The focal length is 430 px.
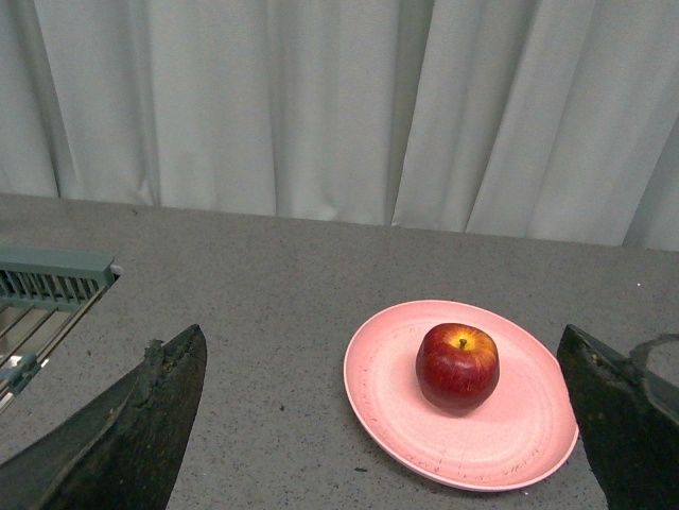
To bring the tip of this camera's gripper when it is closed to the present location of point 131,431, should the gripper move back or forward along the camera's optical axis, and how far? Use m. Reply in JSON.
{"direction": "back", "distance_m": 0.033}

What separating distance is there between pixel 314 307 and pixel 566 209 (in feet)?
1.486

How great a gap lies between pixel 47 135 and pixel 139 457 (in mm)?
847

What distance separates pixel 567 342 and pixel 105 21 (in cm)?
73.6

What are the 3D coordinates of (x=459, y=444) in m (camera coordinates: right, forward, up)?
(0.110, 0.382, -0.166)

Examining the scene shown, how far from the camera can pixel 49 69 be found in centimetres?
65.6

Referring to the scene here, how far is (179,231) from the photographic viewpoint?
0.691 m

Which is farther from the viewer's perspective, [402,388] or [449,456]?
[402,388]

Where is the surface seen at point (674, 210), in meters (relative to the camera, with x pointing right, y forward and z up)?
(0.548, 0.685, 0.082)

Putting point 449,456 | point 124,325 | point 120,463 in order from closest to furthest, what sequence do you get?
point 120,463 → point 449,456 → point 124,325

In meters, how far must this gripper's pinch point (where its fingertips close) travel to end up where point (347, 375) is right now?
0.326

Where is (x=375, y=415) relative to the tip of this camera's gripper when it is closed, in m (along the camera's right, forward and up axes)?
(0.024, 0.295, -0.127)

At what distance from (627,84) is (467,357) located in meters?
0.479

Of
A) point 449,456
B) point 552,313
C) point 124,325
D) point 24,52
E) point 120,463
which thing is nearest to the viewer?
point 120,463

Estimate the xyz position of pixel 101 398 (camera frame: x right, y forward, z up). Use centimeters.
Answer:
(-4.1, 7.3, -2.4)

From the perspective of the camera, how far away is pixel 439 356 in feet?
1.245

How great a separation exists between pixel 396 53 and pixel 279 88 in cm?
18.0

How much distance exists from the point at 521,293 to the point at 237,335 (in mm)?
389

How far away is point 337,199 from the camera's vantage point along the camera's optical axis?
0.728 m

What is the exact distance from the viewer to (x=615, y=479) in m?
0.081

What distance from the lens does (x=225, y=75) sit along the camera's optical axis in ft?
2.050

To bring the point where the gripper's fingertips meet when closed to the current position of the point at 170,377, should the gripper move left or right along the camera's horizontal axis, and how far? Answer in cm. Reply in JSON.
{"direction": "left", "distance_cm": 4.2}

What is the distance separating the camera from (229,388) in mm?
430

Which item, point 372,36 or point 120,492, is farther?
point 372,36

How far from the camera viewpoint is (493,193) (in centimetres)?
67.9

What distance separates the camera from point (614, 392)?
0.080 meters
